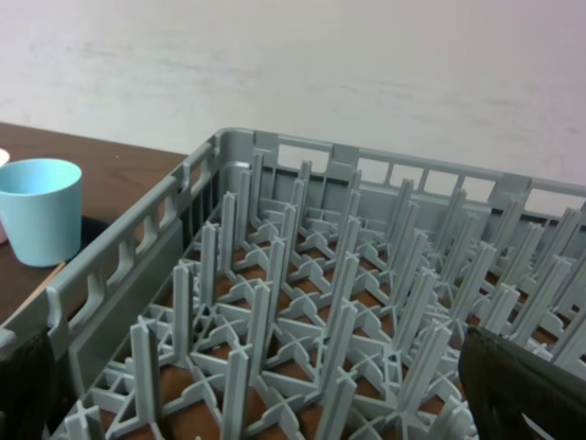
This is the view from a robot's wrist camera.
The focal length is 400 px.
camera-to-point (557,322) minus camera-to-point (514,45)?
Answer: -151 mm.
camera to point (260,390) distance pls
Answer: 270 mm.
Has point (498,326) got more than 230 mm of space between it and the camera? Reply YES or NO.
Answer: YES.
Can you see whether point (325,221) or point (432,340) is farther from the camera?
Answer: Point (325,221).
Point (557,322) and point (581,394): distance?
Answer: 358 mm.
